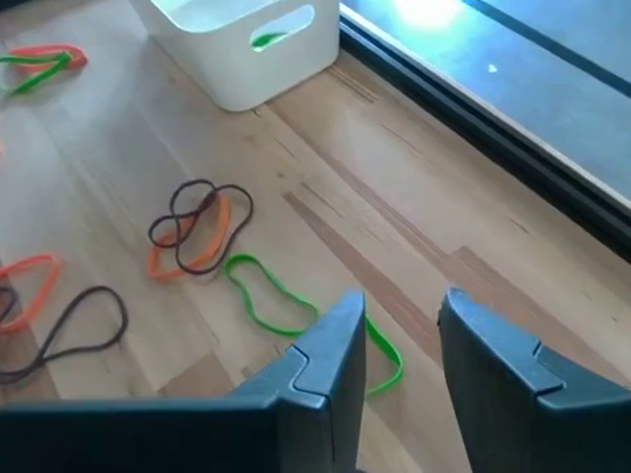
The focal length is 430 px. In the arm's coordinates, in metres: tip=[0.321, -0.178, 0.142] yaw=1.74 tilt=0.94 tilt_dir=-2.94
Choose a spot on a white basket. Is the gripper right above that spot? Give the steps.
White basket: pixel (222, 62)
Where the gripper would land: (399, 419)
Gap right in the image ≈ -0.121 m
Gap up in the image ≈ 0.234 m
Image right, in the arm's axes = (cos(yaw), sin(yaw)) = (cos(1.74), sin(1.74)) = (-0.168, 0.986)
Image up, in the arm's axes = (-sin(yaw), cos(yaw)) = (-0.986, -0.168)
Move = gap right × image right + gap up × image up = -0.121 × (-0.168, 0.986) + 0.234 × (-0.986, -0.168) = (-0.210, -0.159) m
Target = tip + move = (0.321, -0.178) + (-0.210, -0.159) = (0.111, -0.337) m
Distance to move = √((-0.210)² + (-0.159)²) = 0.263 m
Lined up (within 0.02 m)? 0.263 ≥ 0.02, so no
